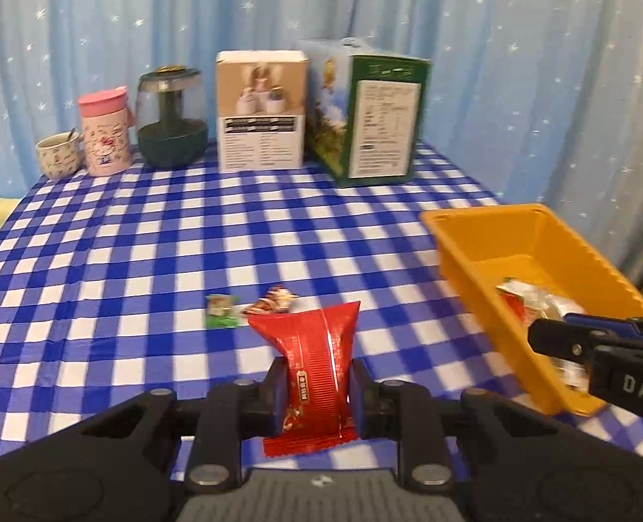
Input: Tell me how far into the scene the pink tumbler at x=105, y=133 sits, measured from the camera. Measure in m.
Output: 0.537 metres
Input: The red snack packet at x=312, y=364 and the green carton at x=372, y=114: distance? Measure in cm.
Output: 45.2 centimetres
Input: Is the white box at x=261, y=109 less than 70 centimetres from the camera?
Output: yes
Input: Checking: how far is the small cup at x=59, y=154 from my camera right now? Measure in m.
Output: 0.532 metres
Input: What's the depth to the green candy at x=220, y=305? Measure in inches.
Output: 13.7 inches
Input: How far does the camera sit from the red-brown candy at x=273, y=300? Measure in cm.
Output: 35.7 centimetres
